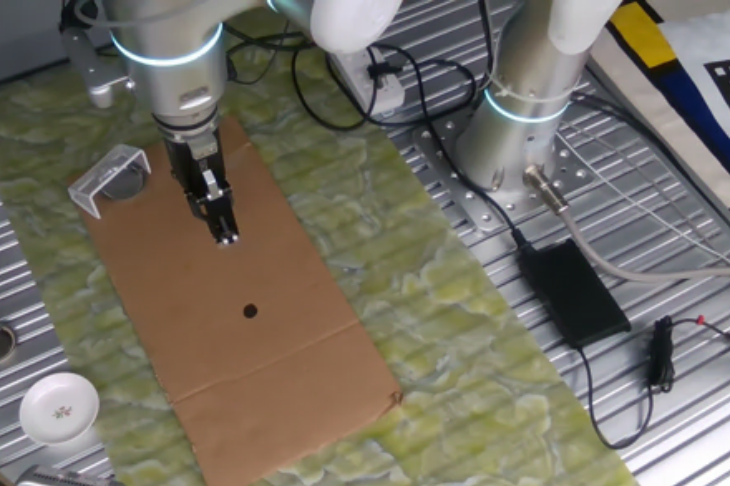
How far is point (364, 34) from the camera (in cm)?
64.7
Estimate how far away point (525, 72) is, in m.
1.009
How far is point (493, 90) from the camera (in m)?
1.077
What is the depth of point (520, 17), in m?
0.970
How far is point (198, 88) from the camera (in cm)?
71.8
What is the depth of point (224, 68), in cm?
74.1
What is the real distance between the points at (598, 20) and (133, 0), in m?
0.589
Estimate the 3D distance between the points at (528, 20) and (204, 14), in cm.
47.4
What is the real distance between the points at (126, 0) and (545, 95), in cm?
61.8
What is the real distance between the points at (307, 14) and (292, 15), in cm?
2.3
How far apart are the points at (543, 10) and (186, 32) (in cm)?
47.5
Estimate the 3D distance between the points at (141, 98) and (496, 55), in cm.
52.8
